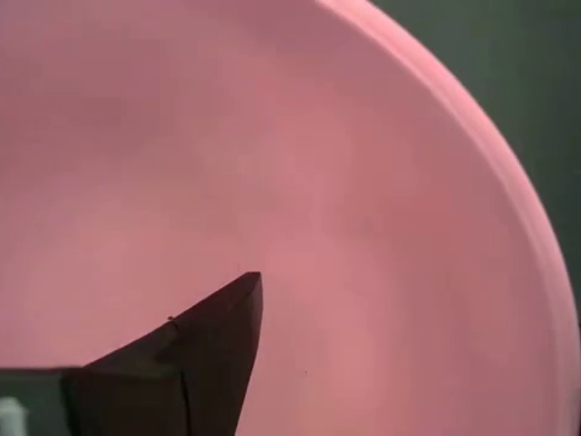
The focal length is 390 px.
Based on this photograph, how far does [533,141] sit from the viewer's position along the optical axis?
0.182 metres

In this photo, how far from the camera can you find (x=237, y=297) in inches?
3.41

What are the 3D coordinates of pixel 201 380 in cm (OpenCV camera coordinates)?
(-1.5, 2.7, 6.6)

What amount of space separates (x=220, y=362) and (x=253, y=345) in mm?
21

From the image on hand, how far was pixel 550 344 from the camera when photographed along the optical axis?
6.4 cm

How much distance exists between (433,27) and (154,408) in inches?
7.49

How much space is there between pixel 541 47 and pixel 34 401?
0.218 m

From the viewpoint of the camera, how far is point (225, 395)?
0.078 meters

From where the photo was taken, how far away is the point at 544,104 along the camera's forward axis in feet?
0.586

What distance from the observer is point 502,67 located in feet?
0.585

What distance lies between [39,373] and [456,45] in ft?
0.651

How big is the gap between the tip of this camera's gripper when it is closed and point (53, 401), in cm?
8.1

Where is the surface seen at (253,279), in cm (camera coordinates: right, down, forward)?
(-0.9, 1.5, 10.0)

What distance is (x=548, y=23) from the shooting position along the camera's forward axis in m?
0.173

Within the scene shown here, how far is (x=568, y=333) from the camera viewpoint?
2.53 inches

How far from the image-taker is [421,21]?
7.06 inches

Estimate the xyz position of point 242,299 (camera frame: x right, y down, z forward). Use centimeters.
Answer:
(-1.0, 1.8, 8.6)

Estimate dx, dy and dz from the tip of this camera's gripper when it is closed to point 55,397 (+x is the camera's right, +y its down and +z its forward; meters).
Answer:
(-0.039, -0.003, -0.071)

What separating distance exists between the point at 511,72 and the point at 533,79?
0.011 metres
